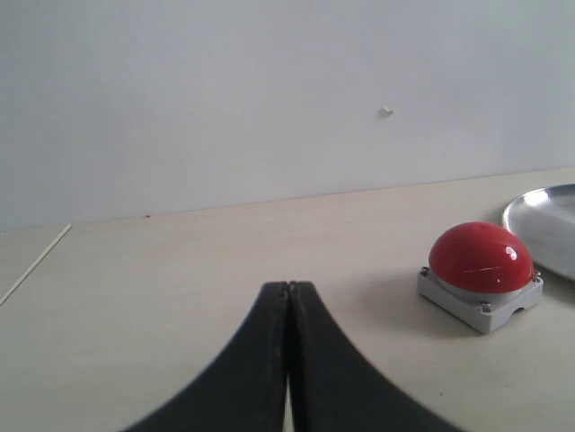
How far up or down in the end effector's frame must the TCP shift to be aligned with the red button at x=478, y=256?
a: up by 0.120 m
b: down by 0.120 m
b
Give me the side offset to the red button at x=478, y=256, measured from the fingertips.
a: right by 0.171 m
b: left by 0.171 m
a
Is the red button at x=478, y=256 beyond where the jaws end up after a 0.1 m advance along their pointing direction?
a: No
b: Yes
b
